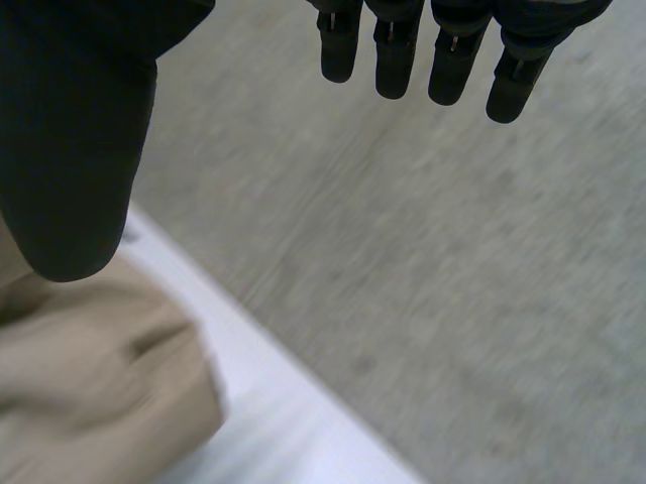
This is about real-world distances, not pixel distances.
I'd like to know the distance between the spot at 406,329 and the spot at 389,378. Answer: Roughly 77 mm.
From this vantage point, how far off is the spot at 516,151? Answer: Roughly 520 mm.
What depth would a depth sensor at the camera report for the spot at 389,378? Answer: Roughly 571 mm.
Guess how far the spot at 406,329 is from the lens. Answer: Roughly 564 mm.
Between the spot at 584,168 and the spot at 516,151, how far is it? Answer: Roughly 82 mm.
